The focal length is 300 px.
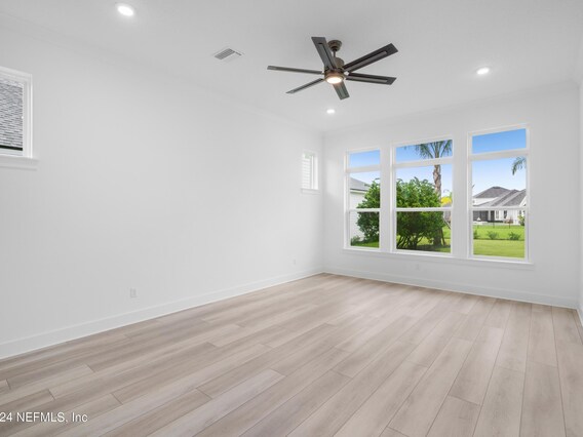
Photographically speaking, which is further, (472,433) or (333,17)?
(333,17)

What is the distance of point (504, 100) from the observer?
14.5 ft

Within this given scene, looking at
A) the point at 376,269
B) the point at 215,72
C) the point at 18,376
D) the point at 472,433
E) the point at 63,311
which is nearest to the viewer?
the point at 472,433

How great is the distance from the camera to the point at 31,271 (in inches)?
116

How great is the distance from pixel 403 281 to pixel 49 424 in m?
4.97

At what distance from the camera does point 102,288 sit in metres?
3.39

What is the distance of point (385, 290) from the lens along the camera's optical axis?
493 cm

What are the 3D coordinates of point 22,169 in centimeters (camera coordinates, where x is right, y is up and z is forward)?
(-250, 45, 292)

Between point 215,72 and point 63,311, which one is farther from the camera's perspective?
point 215,72

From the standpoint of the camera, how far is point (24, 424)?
1.90m

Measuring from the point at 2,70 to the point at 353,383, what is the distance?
406 cm

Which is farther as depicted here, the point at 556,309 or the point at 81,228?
the point at 556,309

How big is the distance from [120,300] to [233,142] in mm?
2679

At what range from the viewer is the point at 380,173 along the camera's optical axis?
19.1ft

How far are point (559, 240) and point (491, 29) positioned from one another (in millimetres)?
3012

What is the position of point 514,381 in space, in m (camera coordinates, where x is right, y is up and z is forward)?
(1.70, -1.24, 2.23)

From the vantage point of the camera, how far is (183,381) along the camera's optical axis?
2334 millimetres

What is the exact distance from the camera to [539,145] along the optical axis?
4.15 metres

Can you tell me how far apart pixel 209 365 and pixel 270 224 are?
10.0 feet

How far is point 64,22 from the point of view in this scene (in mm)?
2917

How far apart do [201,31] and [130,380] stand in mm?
3164

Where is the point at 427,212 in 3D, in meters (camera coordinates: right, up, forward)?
(2.49, 0.10, 5.42)

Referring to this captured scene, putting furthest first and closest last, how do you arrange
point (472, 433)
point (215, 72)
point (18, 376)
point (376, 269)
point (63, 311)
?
point (376, 269) → point (215, 72) → point (63, 311) → point (18, 376) → point (472, 433)
